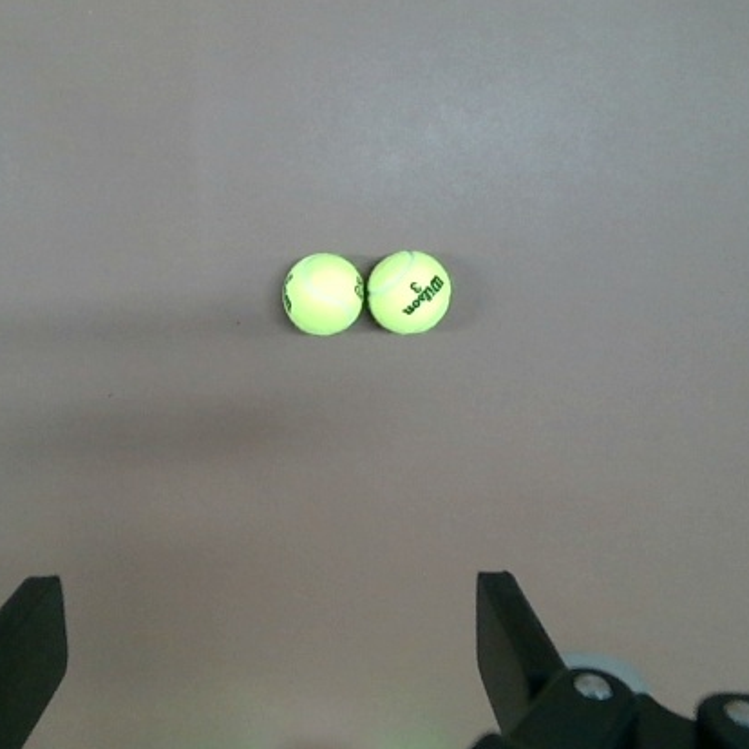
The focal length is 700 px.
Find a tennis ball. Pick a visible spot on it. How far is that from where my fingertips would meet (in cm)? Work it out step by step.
Where the fingertips would meet: at (270, 587), depth ≈ 16.4 cm
Tennis ball: at (322, 293), depth ≈ 55.8 cm
Ahead = object depth - fingertip depth = 55.8 - 16.4 = 39.4 cm
Right of the fingertips ≈ 1.5 cm
Down from the fingertips ≈ -9.0 cm
Straight-line distance = √(ahead² + right² + down²) = √(39.4² + 1.5² + (-9.0)²) = 40.4 cm
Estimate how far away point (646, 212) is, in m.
0.599
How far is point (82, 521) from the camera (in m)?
0.665
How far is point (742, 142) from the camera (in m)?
0.586
